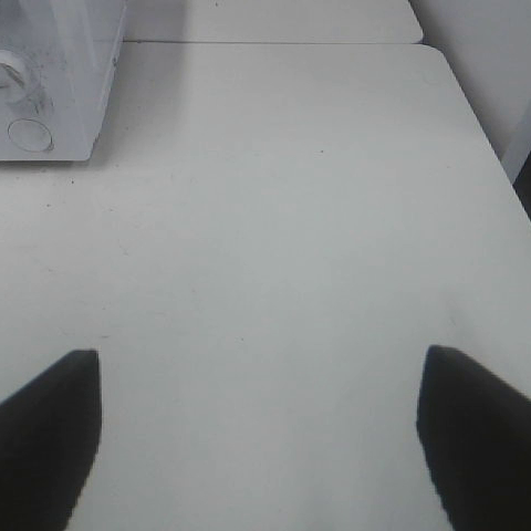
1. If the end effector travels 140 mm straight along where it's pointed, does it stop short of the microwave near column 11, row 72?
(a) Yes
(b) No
(a) Yes
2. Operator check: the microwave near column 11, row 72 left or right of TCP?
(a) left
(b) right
(a) left
